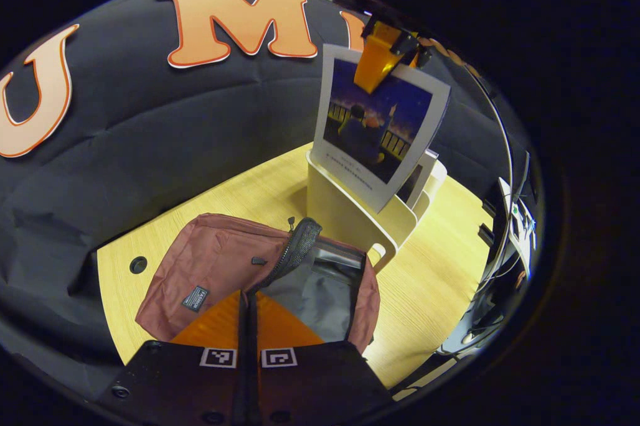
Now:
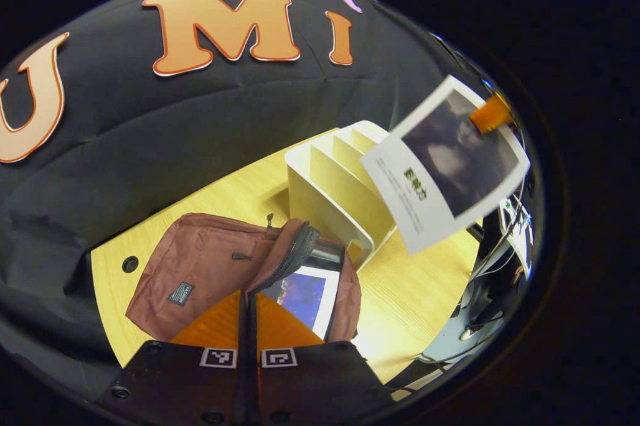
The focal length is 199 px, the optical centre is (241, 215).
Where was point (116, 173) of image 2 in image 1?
[125, 170]
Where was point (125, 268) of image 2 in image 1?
[133, 269]
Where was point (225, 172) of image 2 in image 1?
[239, 170]
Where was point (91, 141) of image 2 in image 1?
[99, 135]
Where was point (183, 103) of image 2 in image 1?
[199, 97]
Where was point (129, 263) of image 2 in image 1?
[137, 264]
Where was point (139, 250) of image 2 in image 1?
[148, 251]
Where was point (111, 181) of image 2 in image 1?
[120, 178]
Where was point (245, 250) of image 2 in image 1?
[265, 255]
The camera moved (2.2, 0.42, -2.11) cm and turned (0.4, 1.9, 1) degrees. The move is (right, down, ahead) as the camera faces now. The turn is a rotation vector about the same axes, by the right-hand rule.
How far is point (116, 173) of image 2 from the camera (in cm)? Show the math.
In image 1: (125, 170)
Lens distortion: too large to triangulate
Depth by eye ≈ 39.2 cm
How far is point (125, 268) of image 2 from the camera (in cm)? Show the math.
In image 1: (133, 269)
Lens distortion: too large to triangulate
Depth by eye ≈ 46.5 cm
